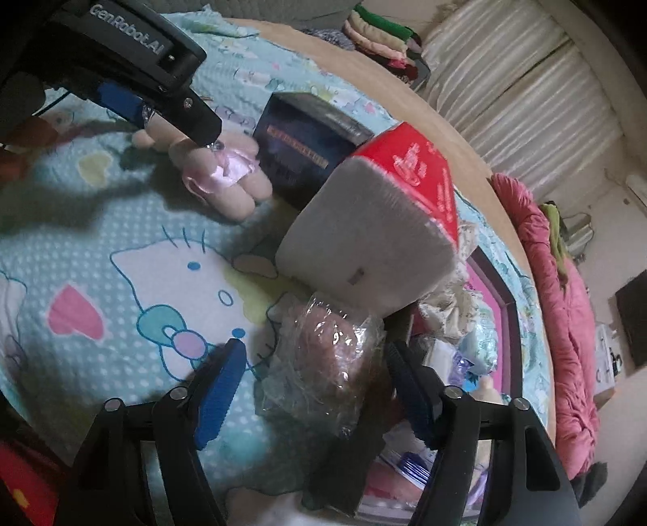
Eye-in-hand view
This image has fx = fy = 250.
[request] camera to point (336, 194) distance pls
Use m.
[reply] Depth: 0.108 m.
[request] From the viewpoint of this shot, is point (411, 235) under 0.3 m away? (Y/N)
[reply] Y
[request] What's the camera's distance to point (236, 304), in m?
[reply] Close to 0.130 m.
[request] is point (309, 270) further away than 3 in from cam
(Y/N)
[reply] Y
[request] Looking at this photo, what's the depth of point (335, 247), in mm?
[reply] Estimated at 127 mm.
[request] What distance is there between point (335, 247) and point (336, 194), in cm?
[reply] Close to 2.9 cm.
